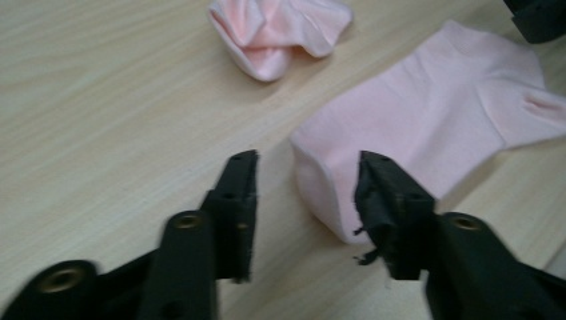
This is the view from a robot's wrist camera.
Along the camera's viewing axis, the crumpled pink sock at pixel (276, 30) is 17.1 cm out.
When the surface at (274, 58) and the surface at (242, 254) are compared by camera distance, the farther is the surface at (274, 58).
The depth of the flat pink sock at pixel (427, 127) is 16.2 cm.
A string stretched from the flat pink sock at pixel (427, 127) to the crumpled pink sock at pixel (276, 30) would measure 10.4 cm.
